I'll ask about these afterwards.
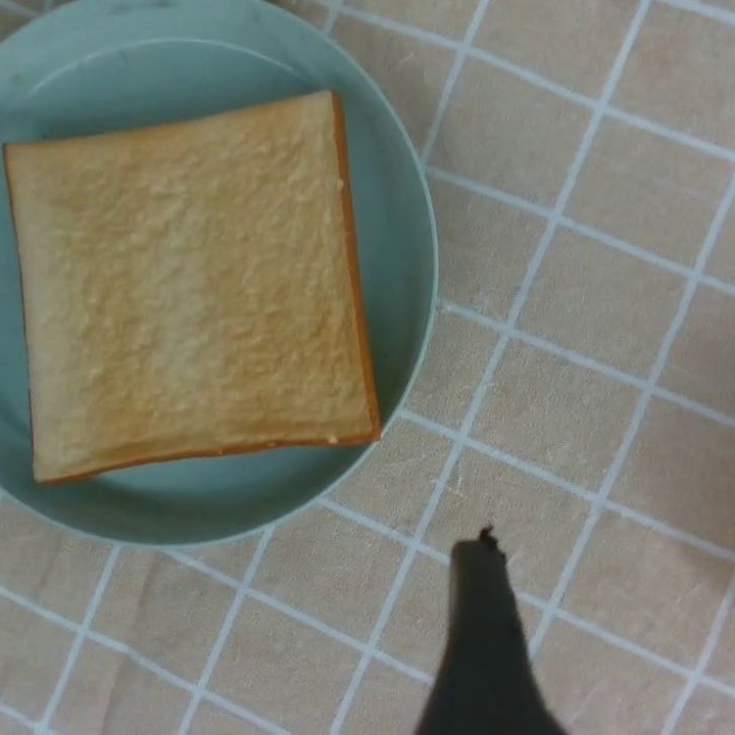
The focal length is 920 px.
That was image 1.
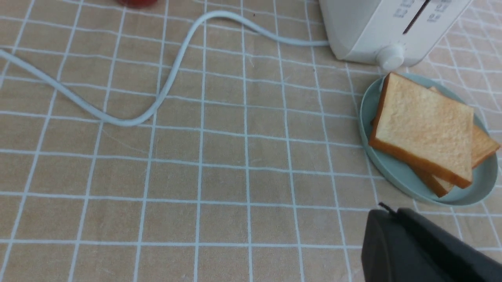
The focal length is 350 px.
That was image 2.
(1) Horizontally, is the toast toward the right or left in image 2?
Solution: right
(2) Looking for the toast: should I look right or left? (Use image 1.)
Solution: left
